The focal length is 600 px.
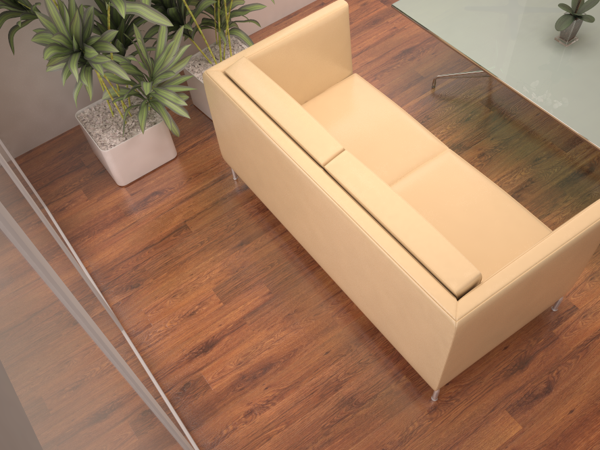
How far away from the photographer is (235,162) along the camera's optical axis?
3331 millimetres

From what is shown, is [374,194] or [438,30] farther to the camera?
[438,30]

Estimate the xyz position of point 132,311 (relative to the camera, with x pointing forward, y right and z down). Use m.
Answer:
(3.14, -0.90, 0.46)

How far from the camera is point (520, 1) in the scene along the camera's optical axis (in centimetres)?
353

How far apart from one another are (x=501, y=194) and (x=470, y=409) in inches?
40.0

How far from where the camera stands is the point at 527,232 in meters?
2.75

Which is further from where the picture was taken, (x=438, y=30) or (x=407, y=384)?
(x=438, y=30)

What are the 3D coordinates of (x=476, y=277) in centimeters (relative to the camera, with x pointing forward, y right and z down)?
(216, 63, 19)

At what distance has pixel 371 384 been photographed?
2794mm

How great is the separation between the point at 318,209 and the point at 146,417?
1608 millimetres

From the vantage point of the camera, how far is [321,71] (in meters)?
3.37

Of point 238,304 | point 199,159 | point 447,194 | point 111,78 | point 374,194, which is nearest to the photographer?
point 374,194

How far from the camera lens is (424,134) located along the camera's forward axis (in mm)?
3174

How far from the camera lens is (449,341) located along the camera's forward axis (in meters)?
2.19

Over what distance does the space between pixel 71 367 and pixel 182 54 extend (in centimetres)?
287

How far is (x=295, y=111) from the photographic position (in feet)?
8.98

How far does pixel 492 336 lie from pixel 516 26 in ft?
5.94

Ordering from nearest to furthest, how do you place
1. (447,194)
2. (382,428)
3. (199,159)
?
(382,428)
(447,194)
(199,159)

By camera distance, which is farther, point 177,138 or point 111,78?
point 177,138

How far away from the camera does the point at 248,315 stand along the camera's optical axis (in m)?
3.07

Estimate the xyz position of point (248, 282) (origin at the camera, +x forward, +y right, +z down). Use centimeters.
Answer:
(320, -28, 31)

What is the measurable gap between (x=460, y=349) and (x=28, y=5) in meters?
2.52

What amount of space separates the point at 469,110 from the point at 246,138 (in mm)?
1605
